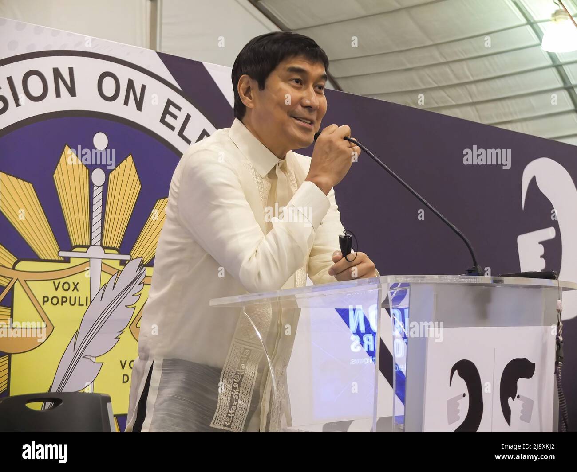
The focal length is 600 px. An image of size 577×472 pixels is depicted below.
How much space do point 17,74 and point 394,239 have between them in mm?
2076

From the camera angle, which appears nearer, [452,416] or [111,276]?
[452,416]

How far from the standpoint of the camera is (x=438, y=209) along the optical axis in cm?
363

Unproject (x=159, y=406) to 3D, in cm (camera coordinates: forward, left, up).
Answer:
(141, 30, -40)

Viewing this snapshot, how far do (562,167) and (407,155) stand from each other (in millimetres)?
1465

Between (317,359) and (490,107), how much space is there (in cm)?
823

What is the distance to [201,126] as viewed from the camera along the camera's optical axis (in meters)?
2.69

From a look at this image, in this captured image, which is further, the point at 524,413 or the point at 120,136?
the point at 120,136

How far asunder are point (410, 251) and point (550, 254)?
4.36ft

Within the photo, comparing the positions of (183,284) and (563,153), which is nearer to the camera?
(183,284)

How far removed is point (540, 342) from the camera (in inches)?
45.7

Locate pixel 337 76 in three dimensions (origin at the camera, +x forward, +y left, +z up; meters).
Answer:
(7.57, -0.61, 2.03)

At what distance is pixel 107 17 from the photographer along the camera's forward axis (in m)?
3.71

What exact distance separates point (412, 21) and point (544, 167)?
368 cm

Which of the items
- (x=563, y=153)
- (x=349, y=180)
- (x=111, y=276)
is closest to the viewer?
(x=111, y=276)

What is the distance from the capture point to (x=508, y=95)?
8562 millimetres

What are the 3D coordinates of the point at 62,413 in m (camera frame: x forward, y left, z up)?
(1.46, 0.55, -0.43)

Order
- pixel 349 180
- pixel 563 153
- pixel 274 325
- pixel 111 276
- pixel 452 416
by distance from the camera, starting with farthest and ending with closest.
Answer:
pixel 563 153, pixel 349 180, pixel 111 276, pixel 274 325, pixel 452 416

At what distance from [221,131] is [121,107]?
0.95 metres

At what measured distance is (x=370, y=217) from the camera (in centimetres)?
329

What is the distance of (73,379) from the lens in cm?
229

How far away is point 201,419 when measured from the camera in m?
1.39

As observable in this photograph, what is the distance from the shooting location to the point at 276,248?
4.48 ft
